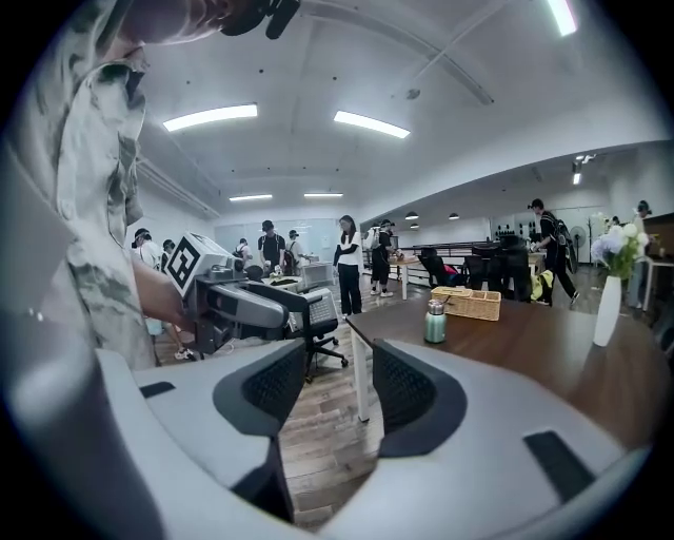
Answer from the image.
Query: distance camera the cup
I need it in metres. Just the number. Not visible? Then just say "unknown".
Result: 0.45
